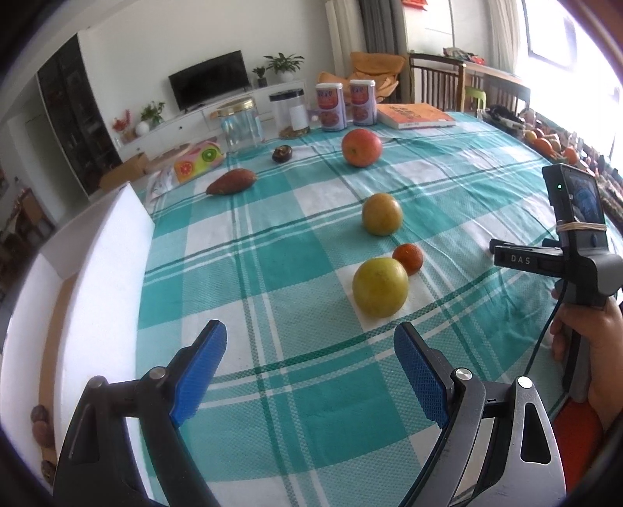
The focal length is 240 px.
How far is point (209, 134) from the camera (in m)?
2.33
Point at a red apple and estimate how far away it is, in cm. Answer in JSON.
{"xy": [361, 147], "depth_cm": 35.1}
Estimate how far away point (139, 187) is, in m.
1.92
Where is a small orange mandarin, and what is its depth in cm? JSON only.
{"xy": [408, 257], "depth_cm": 21.8}
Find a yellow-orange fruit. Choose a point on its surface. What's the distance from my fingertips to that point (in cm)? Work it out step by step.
Where the fingertips would meet: pixel (308, 320), depth ≈ 13.1 cm
Yellow-orange fruit: pixel (382, 213), depth ≈ 24.9 cm
Forward = object depth - fingertip depth = 24.9 - 13.1 = 11.8 cm
Right of the fingertips ≈ 8.0 cm
Down from the fingertips ≈ -8.2 cm
Total distance = √(forward² + right² + down²) = √(11.8² + 8.0² + (-8.2)²) = 16.4 cm
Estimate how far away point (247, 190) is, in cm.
39.2
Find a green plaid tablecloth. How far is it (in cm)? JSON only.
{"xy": [273, 273], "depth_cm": 26.0}
